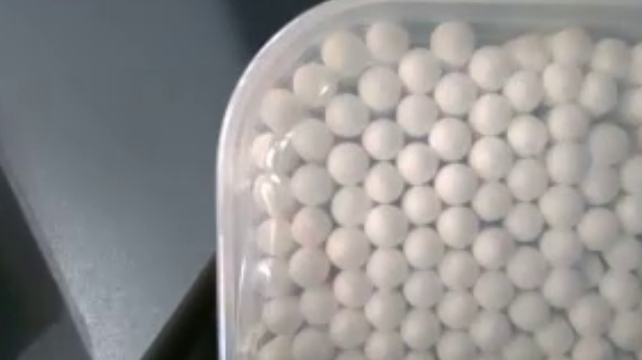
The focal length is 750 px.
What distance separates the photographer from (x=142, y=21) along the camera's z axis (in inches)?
7.61

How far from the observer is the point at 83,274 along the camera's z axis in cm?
17.4

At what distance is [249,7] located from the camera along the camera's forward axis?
0.645 ft

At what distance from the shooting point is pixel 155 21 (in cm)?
19.4

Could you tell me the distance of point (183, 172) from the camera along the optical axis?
183mm

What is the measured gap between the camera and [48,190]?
0.179 meters

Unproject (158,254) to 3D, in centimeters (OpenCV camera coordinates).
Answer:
(-3.7, 1.7, 17.7)

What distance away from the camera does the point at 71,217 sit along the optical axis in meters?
0.178

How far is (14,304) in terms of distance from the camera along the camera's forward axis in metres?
0.171

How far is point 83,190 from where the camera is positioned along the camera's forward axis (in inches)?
7.08

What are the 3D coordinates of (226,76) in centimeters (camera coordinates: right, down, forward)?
(-2.2, -2.5, 19.1)

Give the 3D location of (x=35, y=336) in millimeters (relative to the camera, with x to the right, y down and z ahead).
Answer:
(-62, 34, 169)
